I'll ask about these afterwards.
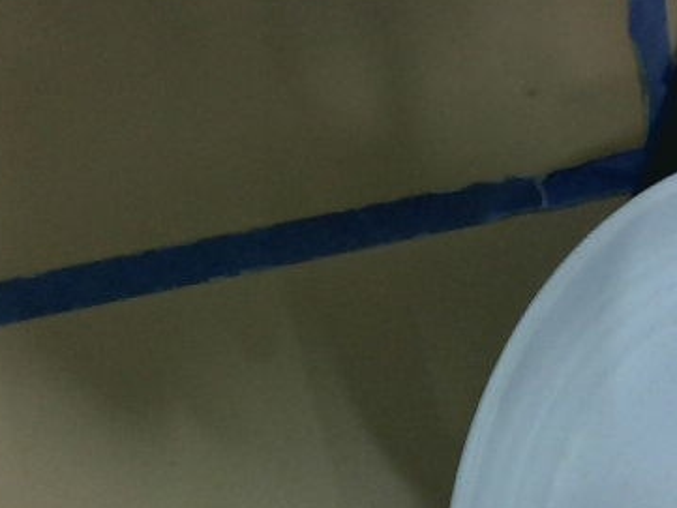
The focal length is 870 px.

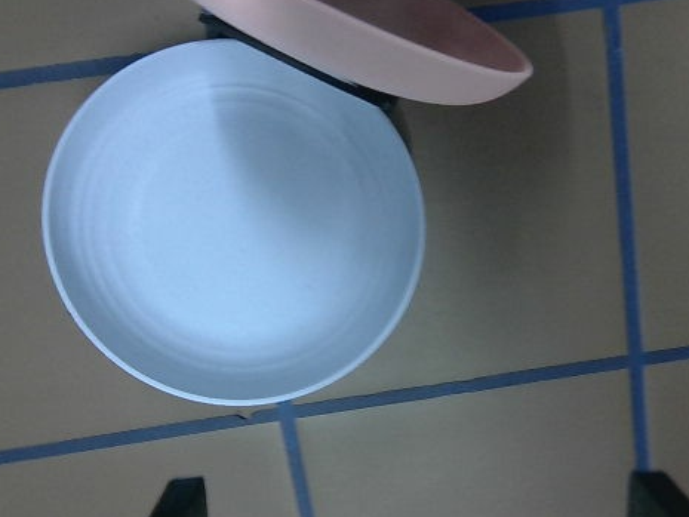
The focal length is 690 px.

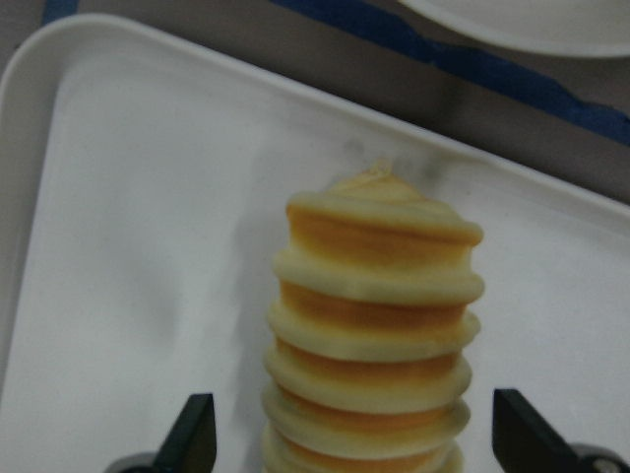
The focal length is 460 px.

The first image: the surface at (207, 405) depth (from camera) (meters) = 0.20
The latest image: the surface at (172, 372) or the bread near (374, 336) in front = bread near (374, 336)
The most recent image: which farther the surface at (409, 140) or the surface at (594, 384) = surface at (594, 384)
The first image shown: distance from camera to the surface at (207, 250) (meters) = 0.20
